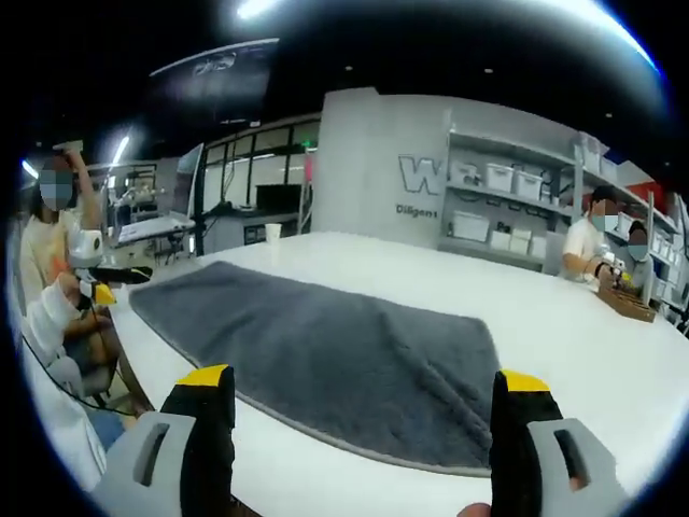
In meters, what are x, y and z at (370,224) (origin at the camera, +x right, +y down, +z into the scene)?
(0.186, -0.586, 2.971)

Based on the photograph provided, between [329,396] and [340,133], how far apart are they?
3.138m

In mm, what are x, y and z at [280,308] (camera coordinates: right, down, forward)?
(-140, 73, 397)

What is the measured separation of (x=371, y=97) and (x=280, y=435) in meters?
3.305

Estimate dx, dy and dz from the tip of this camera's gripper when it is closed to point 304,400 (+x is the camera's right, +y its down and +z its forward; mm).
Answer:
(-67, 83, 79)

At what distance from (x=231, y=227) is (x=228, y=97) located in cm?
196.2

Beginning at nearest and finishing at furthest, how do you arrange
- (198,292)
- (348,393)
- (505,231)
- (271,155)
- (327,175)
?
(348,393) → (198,292) → (505,231) → (327,175) → (271,155)

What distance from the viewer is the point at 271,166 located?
3798 millimetres

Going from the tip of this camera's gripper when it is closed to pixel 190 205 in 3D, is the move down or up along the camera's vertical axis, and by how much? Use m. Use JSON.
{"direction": "up", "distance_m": 0.244}

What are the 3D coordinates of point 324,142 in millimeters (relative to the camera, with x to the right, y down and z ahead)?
(-441, -1726, 2753)

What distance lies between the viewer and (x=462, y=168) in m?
1.977

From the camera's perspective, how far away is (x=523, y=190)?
5.465ft

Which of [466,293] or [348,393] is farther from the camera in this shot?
[466,293]

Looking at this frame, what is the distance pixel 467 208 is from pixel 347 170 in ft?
5.246

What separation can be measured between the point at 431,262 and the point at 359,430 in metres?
0.793

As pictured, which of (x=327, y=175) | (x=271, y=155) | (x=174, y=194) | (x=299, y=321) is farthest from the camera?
(x=271, y=155)

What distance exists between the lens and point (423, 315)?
0.422 meters

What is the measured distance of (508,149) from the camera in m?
1.795

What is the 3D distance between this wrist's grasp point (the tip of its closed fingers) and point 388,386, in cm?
13.7

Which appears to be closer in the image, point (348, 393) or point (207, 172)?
point (348, 393)

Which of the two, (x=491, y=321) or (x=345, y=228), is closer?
(x=491, y=321)

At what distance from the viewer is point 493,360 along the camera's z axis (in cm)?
27.9

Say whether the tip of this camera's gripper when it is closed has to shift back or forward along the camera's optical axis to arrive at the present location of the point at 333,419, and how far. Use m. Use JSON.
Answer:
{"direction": "forward", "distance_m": 0.060}

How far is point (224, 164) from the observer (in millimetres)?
4268

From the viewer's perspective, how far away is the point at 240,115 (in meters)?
0.503

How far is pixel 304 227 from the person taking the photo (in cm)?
303.9

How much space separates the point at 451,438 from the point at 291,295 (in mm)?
386
